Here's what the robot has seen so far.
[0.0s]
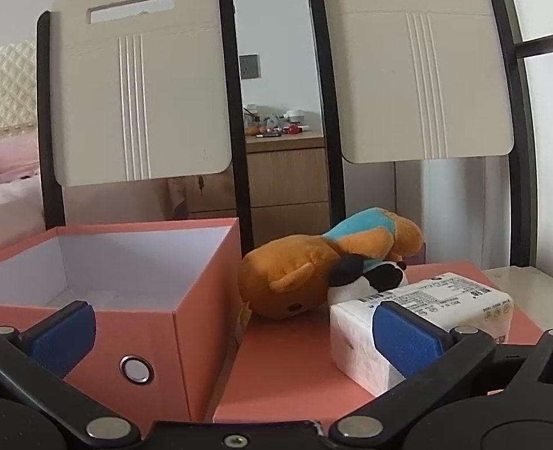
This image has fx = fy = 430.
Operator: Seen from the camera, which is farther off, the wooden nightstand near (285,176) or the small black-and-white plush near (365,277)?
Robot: wooden nightstand
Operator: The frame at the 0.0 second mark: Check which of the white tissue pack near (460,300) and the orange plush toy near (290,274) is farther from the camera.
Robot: orange plush toy
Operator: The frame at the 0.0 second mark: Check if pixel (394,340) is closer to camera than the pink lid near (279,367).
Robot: Yes.
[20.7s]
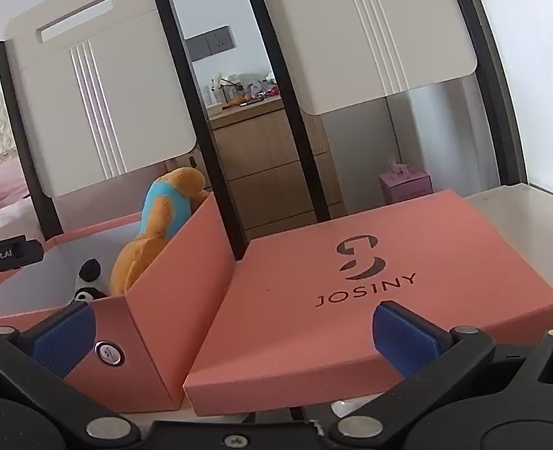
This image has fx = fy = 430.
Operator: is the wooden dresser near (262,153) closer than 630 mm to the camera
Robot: No.
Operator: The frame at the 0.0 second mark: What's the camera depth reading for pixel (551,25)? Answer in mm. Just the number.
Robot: 490
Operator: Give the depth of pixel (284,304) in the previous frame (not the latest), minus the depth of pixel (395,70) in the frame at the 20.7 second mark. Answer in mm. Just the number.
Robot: -173
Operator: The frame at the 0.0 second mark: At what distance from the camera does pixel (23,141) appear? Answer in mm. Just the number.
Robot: 1044
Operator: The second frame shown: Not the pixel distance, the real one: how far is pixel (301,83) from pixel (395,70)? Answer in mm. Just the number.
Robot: 141
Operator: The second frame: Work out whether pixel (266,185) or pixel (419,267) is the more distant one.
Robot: pixel (266,185)
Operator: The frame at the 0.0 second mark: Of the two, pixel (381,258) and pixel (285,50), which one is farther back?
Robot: pixel (285,50)
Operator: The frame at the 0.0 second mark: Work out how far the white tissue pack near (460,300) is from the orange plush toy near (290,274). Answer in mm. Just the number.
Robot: 149
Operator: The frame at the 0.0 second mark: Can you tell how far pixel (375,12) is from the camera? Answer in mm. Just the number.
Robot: 581
